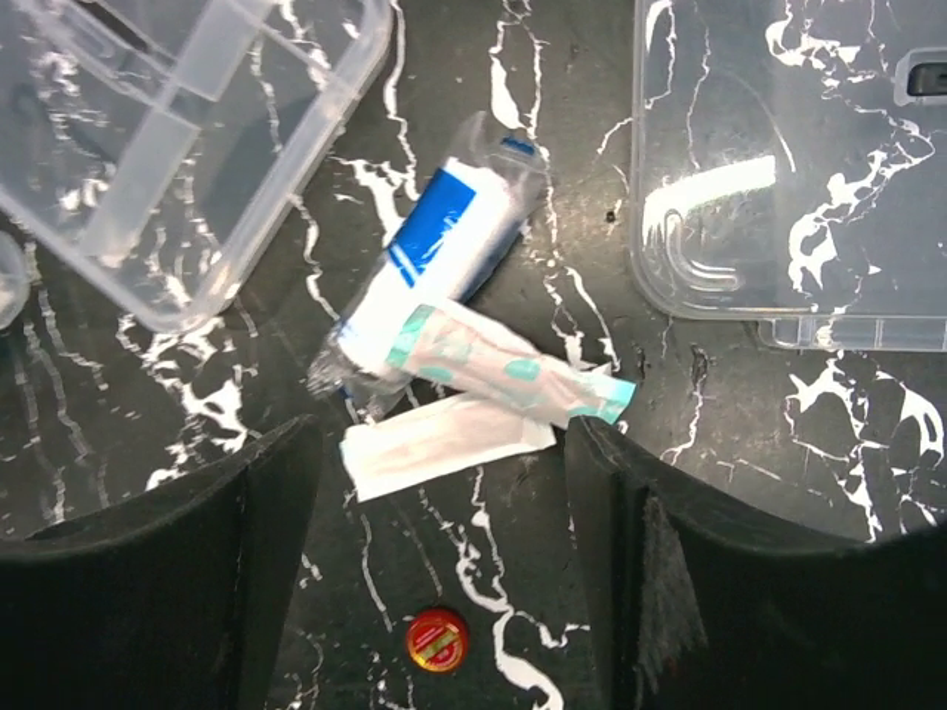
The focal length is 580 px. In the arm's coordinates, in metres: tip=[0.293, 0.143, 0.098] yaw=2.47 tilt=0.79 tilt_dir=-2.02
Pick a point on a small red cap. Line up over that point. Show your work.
Small red cap: pixel (438, 639)
Spot straight below the gripper: (483, 389)
Gap right in the picture: about -0.023 m
Gap up in the picture: about -0.110 m
Picture right, in the arm's axes = (cos(yaw), sin(yaw)) = (cos(2.47), sin(2.47)) = (-0.783, 0.622)
Picture up, in the arm's axes = (-sin(yaw), cos(yaw)) = (-0.622, -0.783)
Move = gap right * picture right + gap up * picture up = -0.023 * (-0.783, 0.622) + (-0.110) * (-0.622, -0.783) = (0.086, 0.072) m
Target = tip + move = (0.293, 0.143) + (0.086, 0.072) = (0.379, 0.215) m
Distance to move = sqrt(0.086^2 + 0.072^2) = 0.112 m
Lined up before moving (within 0.02 m)? 0.112 >= 0.02, so no
